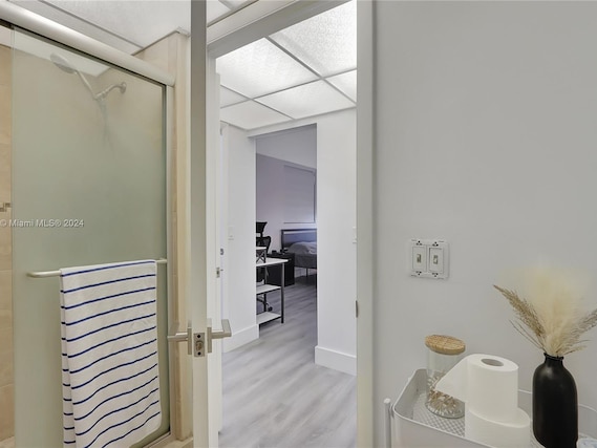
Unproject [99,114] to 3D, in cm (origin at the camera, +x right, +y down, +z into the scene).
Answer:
(-91, -50, 137)

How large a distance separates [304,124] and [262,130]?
50 centimetres

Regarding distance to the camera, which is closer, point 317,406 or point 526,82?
point 526,82

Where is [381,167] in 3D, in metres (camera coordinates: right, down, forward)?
(0.27, -0.19, 1.04)

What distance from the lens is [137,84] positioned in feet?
5.01

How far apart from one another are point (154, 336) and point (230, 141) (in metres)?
1.99

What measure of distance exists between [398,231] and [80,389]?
4.47 feet

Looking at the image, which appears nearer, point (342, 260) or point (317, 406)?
point (317, 406)

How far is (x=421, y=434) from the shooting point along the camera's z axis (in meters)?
0.71

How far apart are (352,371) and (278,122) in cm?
230

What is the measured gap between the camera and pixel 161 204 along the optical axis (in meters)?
1.64

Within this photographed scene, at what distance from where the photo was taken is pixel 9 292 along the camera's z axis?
1619mm

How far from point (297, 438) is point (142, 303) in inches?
45.2

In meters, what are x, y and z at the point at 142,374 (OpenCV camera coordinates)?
(-0.76, 0.73, 1.48)

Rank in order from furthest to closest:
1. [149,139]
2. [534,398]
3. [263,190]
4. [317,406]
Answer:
1. [263,190]
2. [317,406]
3. [149,139]
4. [534,398]

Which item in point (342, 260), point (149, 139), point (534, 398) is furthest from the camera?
point (342, 260)

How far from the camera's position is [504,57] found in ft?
2.82

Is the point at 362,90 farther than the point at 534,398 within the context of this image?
Yes

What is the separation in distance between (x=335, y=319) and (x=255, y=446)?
1.21m

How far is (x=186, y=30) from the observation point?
162cm

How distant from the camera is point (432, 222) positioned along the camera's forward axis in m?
0.96

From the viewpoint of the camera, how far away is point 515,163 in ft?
2.78

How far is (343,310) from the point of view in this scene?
8.70ft
